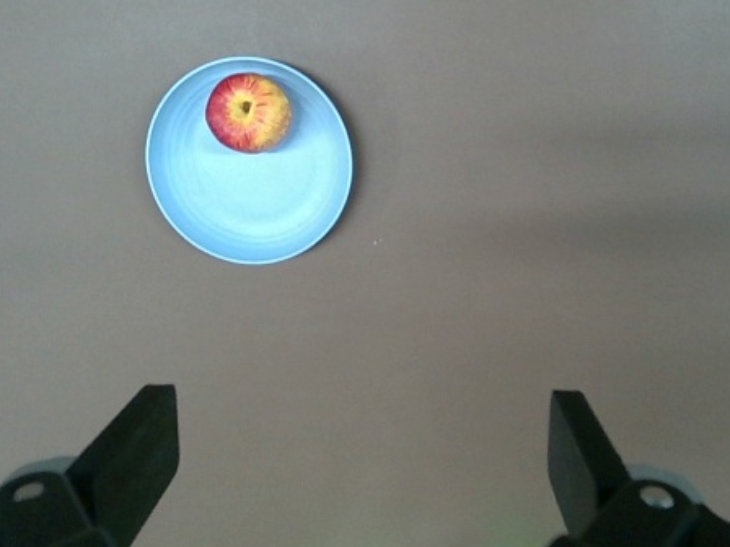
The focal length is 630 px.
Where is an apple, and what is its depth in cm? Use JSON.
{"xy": [248, 106], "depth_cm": 55.2}
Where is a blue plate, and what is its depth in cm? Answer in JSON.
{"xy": [248, 209], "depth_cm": 62.4}
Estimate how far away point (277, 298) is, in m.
0.65
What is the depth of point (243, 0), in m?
0.59
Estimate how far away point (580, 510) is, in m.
0.12
